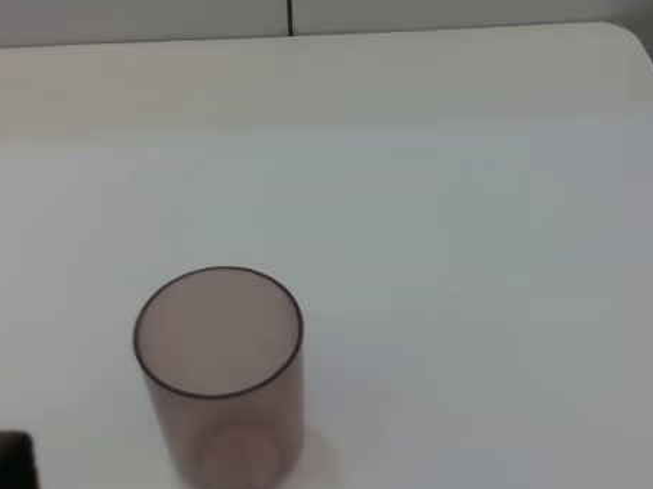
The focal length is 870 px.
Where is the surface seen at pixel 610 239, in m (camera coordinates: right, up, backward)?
(0.169, 0.003, -0.519)

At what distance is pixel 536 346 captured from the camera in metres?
0.465

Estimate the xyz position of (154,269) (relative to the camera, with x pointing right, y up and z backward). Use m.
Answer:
(-0.099, -0.015, -0.506)

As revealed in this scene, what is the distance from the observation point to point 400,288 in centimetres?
49.4

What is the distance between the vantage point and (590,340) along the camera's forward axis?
0.466 meters

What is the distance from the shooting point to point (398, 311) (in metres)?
0.482

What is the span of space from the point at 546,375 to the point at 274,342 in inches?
6.07

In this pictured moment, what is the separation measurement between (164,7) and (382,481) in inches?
15.75

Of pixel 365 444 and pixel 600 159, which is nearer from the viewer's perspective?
pixel 365 444

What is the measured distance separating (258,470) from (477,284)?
175 millimetres

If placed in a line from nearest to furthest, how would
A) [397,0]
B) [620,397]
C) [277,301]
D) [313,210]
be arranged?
[277,301] → [620,397] → [313,210] → [397,0]

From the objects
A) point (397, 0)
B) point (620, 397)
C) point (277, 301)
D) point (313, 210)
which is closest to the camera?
point (277, 301)

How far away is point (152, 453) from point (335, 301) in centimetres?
12.9

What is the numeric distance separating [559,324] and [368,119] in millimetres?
206

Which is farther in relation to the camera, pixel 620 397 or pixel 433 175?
pixel 433 175

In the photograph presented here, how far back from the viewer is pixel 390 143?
0.582 m

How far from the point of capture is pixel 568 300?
486 millimetres

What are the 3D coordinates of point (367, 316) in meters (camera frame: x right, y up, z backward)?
(0.022, -0.040, -0.480)

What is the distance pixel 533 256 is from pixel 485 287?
38 millimetres

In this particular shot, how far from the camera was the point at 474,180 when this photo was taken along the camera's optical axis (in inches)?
21.90

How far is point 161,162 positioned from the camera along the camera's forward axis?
1.871 ft

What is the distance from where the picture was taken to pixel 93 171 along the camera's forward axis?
1.855ft
